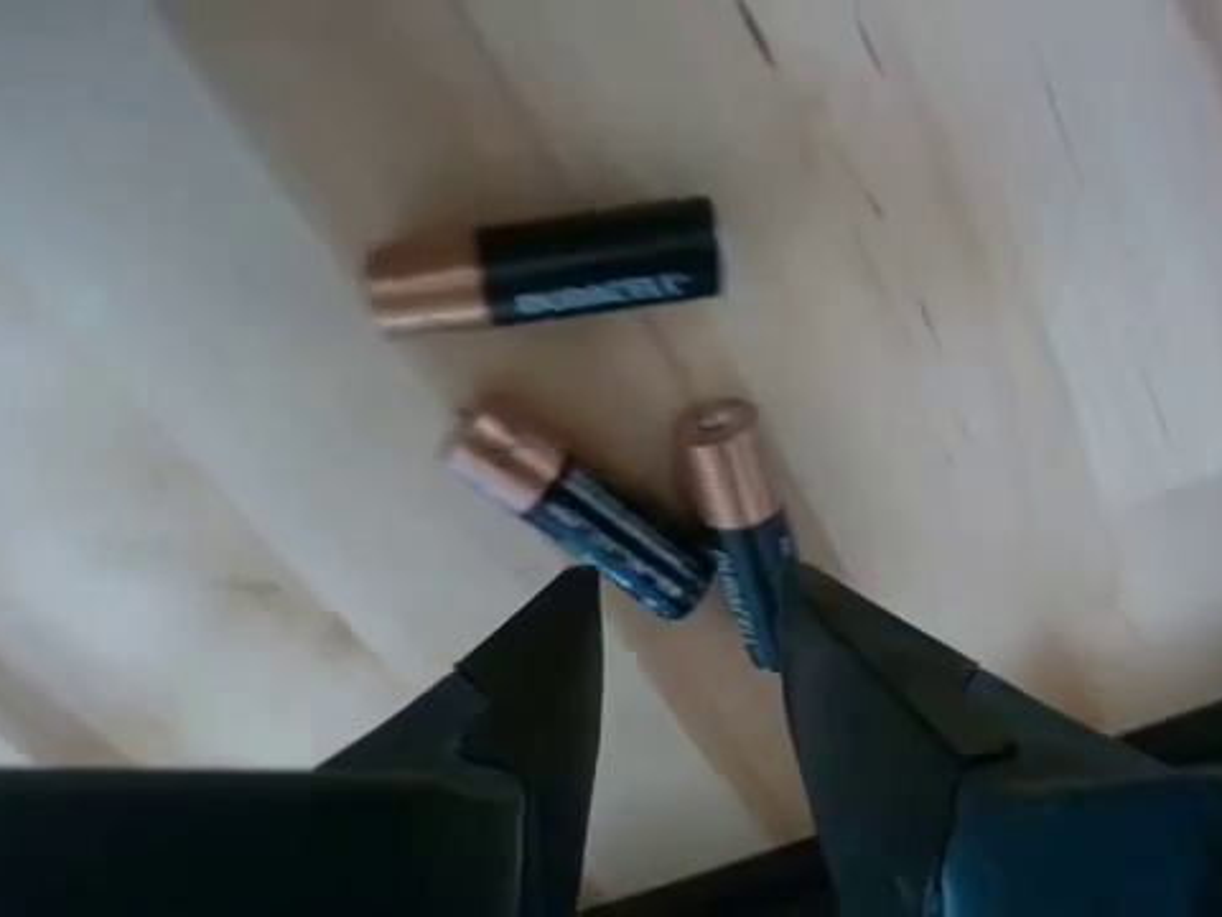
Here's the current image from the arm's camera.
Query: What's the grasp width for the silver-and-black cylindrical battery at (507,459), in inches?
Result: 0.4 inches
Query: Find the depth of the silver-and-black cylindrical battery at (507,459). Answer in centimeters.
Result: 12.6 centimeters
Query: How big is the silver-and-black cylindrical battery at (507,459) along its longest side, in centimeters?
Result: 4.9 centimeters
